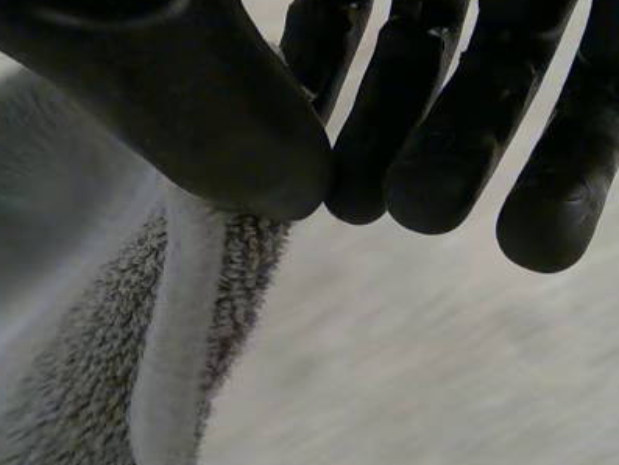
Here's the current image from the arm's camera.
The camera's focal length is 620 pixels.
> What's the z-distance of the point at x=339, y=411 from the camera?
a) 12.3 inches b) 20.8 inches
b)
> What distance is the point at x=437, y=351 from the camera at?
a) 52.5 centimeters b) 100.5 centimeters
a)
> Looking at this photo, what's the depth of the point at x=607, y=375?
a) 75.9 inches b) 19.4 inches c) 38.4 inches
b)
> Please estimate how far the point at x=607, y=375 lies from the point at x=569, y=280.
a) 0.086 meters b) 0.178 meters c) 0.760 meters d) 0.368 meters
a)
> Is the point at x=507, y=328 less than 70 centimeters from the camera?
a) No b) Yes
b)
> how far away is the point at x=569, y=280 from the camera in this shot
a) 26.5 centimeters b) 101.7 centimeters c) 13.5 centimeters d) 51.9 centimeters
d)
